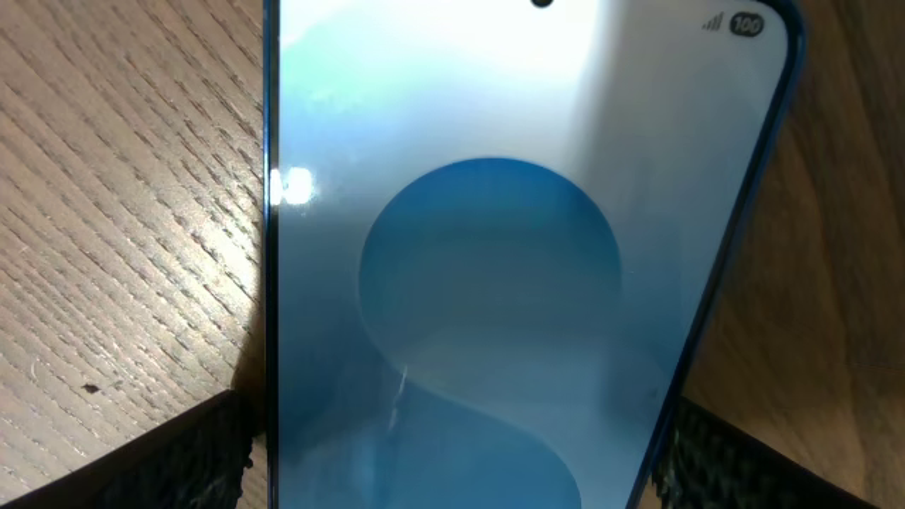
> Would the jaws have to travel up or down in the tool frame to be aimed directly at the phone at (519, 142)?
up
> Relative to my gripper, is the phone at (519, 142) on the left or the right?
right
